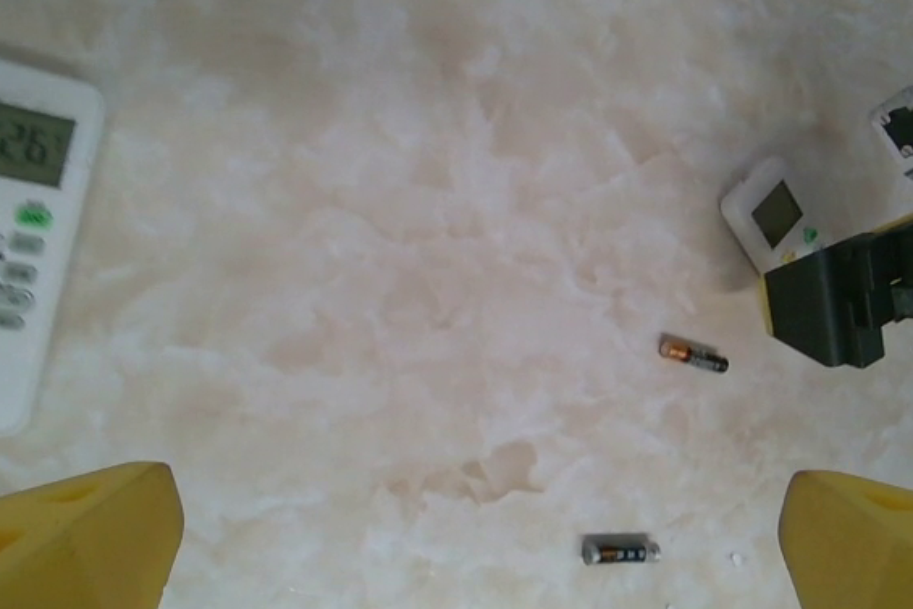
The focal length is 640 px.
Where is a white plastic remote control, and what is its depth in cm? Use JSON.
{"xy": [36, 120], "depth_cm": 22.9}
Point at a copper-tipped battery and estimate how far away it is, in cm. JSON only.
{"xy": [671, 349], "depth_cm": 34.7}
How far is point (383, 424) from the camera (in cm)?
28.5
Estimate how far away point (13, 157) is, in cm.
22.5
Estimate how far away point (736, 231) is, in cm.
37.6
